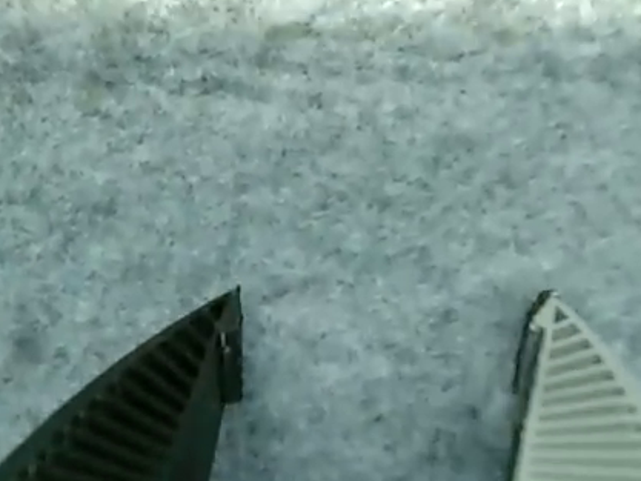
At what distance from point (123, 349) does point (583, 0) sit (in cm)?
9.9

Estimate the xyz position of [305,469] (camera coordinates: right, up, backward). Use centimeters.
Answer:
(-0.3, -4.3, -13.1)

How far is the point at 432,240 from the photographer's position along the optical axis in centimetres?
12.2

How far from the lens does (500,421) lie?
12.9 cm

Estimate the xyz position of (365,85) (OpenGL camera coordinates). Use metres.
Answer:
(0.008, 0.026, -0.117)

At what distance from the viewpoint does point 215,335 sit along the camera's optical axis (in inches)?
4.44

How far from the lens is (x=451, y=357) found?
126mm

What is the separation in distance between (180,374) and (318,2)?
0.06 meters

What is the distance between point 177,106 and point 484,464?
8.5 centimetres

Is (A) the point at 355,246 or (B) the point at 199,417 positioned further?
(A) the point at 355,246

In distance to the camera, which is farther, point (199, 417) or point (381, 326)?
point (381, 326)

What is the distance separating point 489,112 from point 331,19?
3.1 centimetres

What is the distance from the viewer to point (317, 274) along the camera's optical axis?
0.12m

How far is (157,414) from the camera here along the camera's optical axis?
9.7cm

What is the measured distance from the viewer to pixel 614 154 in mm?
119

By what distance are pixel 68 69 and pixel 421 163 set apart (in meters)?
0.06

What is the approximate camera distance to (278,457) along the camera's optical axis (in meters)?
0.13

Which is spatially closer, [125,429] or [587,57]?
[125,429]

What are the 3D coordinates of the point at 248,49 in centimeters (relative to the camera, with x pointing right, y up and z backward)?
(-1.2, 3.2, -11.6)

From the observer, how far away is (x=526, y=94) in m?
0.12

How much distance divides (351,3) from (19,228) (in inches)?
2.76
